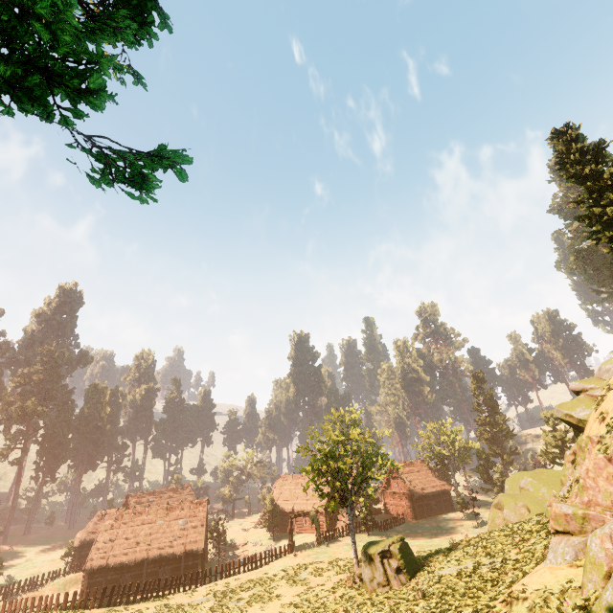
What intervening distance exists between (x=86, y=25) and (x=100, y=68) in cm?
169

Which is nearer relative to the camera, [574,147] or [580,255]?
[574,147]

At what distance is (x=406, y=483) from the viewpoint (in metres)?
51.2

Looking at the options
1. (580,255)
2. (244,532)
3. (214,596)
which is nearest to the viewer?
(214,596)

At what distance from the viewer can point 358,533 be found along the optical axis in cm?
4088

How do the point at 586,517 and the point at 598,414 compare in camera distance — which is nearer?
the point at 586,517

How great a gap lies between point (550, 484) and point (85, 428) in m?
86.8

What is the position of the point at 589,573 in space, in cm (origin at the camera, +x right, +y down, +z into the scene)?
(741, 698, 802)

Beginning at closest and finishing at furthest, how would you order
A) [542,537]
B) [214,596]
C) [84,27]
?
[84,27]
[542,537]
[214,596]

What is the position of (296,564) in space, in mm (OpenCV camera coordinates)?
(-994, 25516, 30297)

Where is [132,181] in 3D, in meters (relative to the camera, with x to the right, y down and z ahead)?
(-2.51, -1.81, 4.43)

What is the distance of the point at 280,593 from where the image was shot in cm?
2398

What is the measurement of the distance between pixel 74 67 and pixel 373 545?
26.3m

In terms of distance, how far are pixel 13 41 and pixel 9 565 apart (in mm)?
71169

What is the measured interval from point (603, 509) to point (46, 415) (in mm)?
85423

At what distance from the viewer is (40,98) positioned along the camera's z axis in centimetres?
405

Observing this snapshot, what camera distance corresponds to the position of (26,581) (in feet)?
115

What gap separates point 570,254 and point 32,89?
80.6 metres

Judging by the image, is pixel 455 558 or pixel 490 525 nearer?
pixel 455 558

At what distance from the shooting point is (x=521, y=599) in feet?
33.1

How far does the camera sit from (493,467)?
161 ft

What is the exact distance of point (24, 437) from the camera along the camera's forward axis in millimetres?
58094

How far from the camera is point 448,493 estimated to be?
52.2 metres
